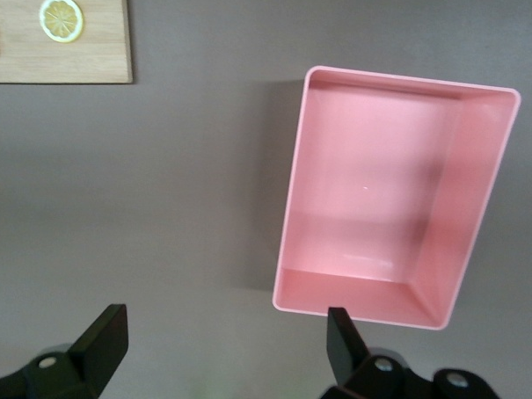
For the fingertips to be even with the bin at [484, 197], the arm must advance 25.2 cm.
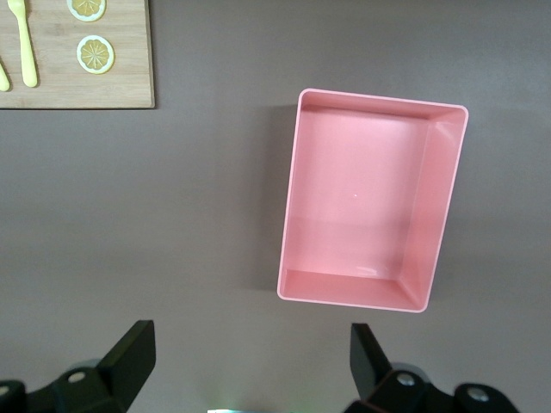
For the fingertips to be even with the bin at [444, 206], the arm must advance 34.0 cm.
